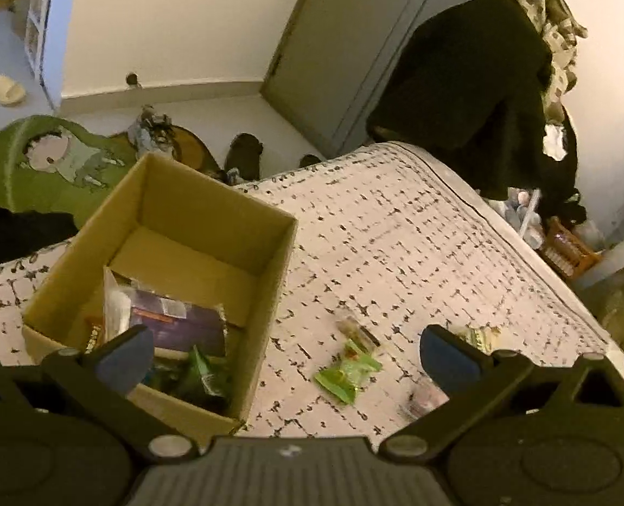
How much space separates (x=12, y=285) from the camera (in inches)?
11.30

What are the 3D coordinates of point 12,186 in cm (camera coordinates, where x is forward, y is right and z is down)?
(85.8, -80.5, -17.1)

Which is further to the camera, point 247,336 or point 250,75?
point 250,75

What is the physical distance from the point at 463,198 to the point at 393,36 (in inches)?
33.72

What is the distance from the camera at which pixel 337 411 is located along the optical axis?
0.365 m

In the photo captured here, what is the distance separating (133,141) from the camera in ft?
3.746

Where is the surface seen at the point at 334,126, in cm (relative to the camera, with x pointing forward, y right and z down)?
(156.2, 9.3, -50.5)

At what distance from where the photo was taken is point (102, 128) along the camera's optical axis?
45.57 inches

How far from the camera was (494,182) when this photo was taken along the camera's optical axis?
2.441 ft

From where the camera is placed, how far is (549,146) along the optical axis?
0.785 m

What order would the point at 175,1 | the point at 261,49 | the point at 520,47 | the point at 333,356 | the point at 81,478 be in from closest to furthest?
the point at 81,478, the point at 333,356, the point at 520,47, the point at 175,1, the point at 261,49

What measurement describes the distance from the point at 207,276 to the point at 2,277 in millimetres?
205

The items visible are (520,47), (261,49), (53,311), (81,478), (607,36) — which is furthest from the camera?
(261,49)

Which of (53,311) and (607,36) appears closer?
(53,311)

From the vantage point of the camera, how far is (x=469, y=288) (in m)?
0.567

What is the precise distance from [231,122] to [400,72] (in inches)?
33.10

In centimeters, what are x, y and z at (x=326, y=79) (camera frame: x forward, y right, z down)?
(151.6, 6.5, -69.2)

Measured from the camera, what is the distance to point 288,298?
1.435ft

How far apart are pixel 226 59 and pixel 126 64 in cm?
44.2

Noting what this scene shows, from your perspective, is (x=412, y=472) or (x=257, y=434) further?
(x=257, y=434)

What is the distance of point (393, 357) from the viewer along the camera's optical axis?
0.435 metres

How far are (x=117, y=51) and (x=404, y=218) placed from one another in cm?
111.3

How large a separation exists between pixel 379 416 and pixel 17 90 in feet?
4.801
